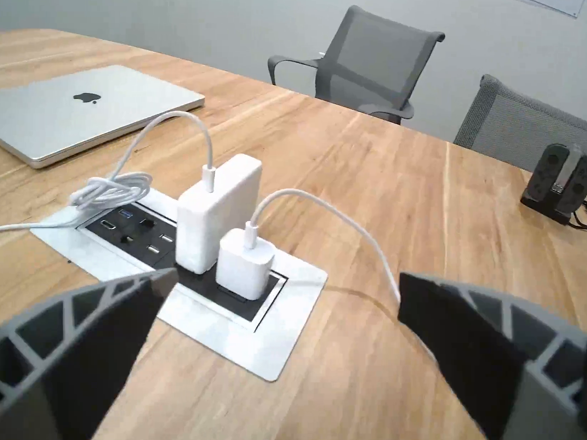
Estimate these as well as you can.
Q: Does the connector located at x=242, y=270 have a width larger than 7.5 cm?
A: no
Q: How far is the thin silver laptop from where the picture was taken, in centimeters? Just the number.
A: 42.0
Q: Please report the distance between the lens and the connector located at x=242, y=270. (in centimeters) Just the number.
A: 26.6
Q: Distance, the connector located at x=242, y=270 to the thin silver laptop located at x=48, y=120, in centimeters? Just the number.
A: 34.6
